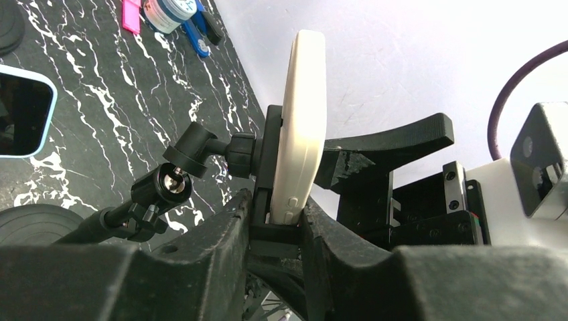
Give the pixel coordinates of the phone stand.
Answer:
(201, 144)

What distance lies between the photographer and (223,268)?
0.07 m

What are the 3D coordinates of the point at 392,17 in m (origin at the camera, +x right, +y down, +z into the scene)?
(0.236, -0.301, 0.593)

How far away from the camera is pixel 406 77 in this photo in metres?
0.61

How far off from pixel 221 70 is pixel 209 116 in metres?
0.15

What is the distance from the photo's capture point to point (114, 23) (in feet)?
1.46

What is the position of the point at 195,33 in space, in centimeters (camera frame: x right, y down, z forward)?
(-17.1, -26.7, 59.3)

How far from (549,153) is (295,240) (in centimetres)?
11.5

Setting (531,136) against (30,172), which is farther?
(30,172)

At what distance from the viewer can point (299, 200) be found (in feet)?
0.38

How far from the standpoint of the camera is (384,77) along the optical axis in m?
0.63

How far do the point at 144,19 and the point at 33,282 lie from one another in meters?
0.58

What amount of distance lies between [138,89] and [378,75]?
479 millimetres

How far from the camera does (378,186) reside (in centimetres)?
20.7

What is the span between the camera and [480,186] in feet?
0.53

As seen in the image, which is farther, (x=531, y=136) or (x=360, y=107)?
(x=360, y=107)

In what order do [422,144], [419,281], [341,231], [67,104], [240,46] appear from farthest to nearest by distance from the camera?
[240,46]
[67,104]
[422,144]
[341,231]
[419,281]

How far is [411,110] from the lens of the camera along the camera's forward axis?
0.62 metres
